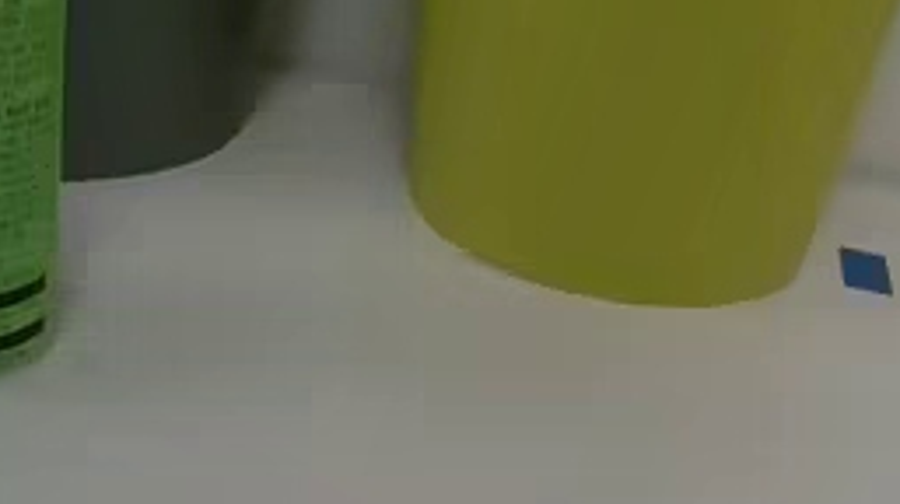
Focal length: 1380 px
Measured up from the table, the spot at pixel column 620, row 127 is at 6.4 cm.
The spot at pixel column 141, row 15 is 6.3 cm above the table.
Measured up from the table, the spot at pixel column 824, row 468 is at 0.0 cm.
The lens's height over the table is 21.0 cm.
